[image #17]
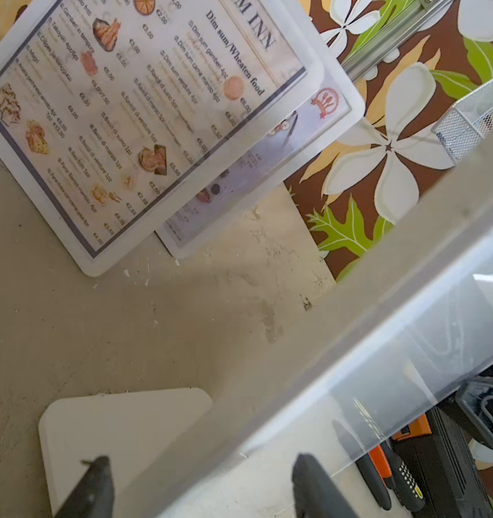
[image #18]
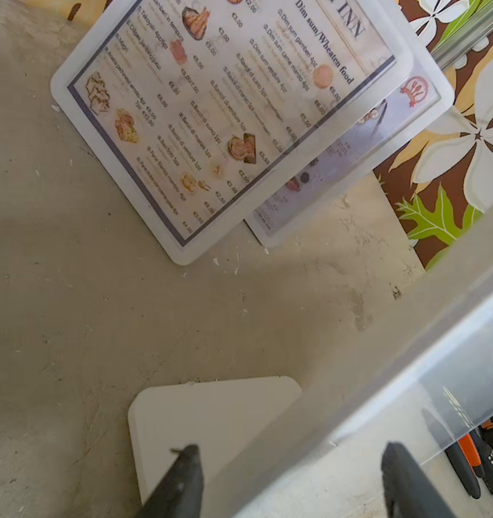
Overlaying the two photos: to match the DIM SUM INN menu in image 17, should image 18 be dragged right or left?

left

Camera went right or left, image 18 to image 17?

right

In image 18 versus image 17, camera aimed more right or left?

left

